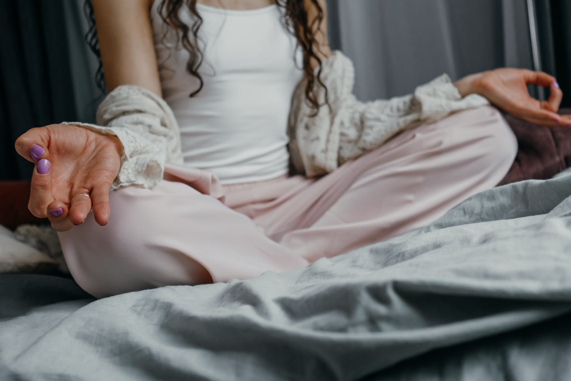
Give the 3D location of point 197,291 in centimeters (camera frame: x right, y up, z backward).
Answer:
(-11, -13, -63)

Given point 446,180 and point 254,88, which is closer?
point 446,180

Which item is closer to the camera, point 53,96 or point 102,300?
point 102,300

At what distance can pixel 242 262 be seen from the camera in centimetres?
73

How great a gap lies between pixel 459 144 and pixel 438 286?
701 millimetres

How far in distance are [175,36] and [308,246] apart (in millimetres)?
597

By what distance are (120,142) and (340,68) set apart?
2.40ft

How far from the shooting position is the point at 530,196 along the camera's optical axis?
0.65 m

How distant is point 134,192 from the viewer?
0.71 meters

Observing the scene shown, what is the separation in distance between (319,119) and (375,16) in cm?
111

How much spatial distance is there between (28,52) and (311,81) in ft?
4.73

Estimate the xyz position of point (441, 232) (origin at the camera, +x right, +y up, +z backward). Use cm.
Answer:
(19, -5, -60)

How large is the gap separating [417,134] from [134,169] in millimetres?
632

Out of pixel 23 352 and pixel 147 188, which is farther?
pixel 147 188

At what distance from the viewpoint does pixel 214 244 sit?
0.73 m

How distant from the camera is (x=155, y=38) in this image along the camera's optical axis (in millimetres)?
1167

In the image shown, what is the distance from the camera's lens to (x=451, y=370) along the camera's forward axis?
14.9 inches

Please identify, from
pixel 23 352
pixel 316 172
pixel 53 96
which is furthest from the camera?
pixel 53 96

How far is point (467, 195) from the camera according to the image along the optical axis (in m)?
1.01

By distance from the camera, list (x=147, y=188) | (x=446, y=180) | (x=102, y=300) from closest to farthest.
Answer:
(x=102, y=300) → (x=147, y=188) → (x=446, y=180)

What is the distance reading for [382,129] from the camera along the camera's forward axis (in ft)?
3.77

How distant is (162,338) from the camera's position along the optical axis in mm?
484

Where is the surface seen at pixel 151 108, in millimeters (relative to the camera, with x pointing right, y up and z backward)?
(-273, 167, -1000)
